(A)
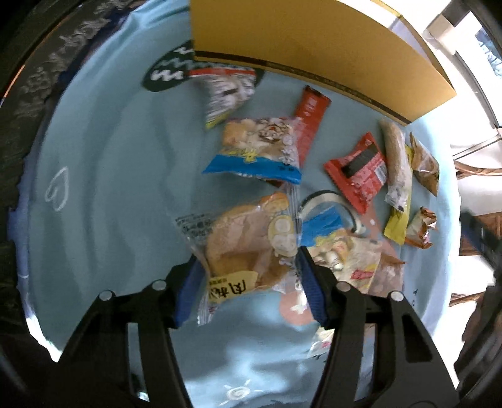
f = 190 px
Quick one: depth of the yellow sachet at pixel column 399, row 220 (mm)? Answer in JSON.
{"answer_mm": 170}
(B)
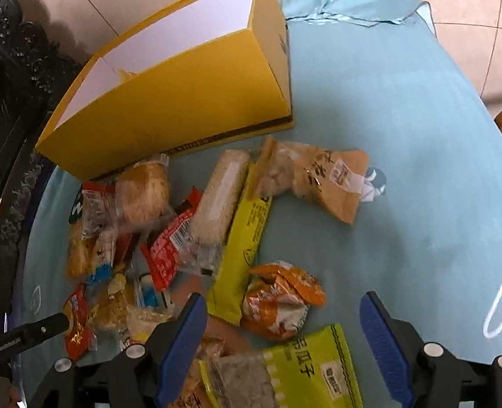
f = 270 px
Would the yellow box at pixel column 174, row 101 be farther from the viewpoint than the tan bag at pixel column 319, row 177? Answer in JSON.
{"answer": true}
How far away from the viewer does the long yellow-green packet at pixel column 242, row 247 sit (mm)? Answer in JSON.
{"answer_mm": 206}
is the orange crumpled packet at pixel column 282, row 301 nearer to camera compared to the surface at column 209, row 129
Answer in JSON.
{"answer": true}
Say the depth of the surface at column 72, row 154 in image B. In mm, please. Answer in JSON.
{"answer_mm": 300}
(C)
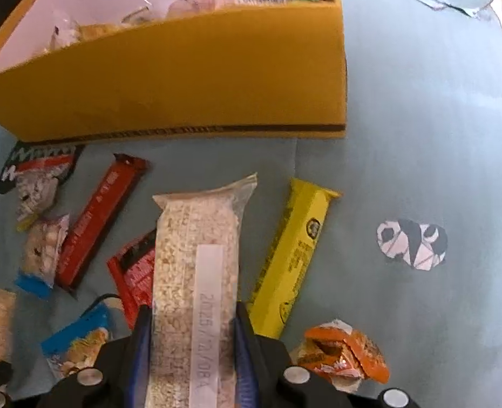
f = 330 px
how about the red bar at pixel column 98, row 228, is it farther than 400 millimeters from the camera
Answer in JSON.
{"answer": false}
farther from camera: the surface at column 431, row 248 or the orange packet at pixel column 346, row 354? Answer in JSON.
{"answer": "surface at column 431, row 248"}
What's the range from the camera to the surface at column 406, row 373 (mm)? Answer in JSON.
{"answer_mm": 166}
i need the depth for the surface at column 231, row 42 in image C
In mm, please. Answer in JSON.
{"answer_mm": 166}
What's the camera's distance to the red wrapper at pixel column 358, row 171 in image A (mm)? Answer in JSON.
{"answer_mm": 166}
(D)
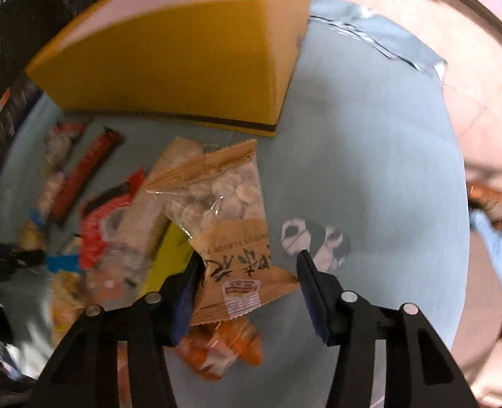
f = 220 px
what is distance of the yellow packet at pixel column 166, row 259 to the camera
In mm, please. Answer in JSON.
{"answer_mm": 128}
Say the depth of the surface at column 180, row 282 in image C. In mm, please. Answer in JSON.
{"answer_mm": 108}
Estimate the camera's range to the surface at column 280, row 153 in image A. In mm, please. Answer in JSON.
{"answer_mm": 146}
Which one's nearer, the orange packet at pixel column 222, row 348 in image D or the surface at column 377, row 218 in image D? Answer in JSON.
{"answer": "orange packet at pixel column 222, row 348 in image D"}
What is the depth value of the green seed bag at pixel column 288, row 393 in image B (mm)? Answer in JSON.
{"answer_mm": 139}
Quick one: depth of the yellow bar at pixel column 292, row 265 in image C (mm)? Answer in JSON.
{"answer_mm": 193}
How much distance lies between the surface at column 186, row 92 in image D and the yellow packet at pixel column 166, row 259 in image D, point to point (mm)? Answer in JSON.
{"answer_mm": 117}
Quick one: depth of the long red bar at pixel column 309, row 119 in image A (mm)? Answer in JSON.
{"answer_mm": 176}
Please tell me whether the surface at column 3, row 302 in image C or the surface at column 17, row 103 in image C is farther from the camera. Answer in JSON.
{"answer": "surface at column 17, row 103 in image C"}
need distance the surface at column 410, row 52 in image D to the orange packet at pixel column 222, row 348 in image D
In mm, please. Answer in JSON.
{"answer_mm": 395}
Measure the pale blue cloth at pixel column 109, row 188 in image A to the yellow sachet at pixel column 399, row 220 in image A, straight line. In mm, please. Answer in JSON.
{"answer_mm": 304}
